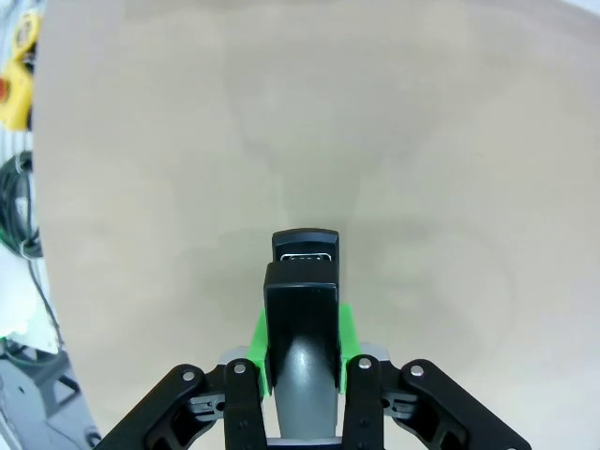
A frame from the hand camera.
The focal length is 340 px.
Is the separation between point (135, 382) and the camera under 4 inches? No
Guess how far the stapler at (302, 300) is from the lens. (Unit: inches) It's 4.7 inches away.
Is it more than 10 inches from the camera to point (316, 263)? No
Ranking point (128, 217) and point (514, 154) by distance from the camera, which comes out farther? I think point (128, 217).
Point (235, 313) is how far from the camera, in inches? Close to 8.9 inches.
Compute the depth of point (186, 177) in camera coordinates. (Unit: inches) I'd say 8.2 inches.
